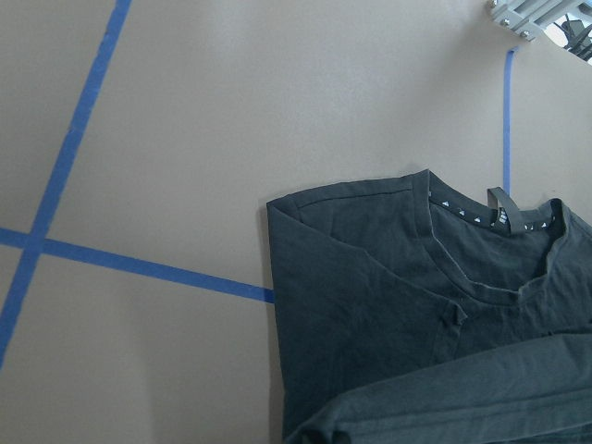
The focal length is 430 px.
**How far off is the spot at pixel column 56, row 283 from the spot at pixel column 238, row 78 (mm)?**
209

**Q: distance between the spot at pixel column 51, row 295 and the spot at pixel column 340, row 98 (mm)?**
283

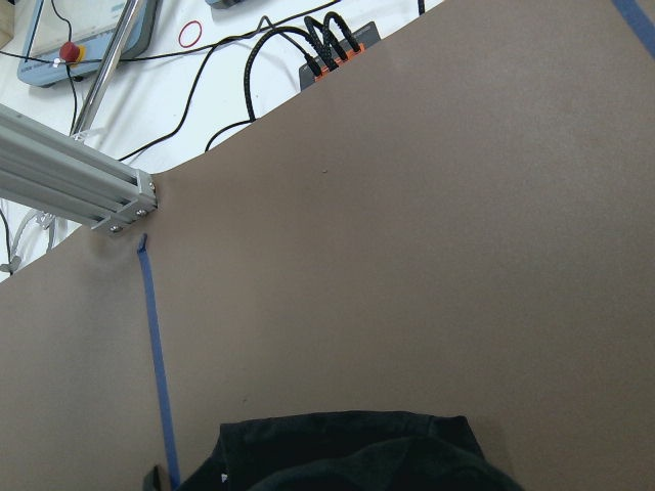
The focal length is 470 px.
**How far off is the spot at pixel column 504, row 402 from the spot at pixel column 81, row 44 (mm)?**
762

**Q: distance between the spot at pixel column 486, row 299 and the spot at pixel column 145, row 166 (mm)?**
500

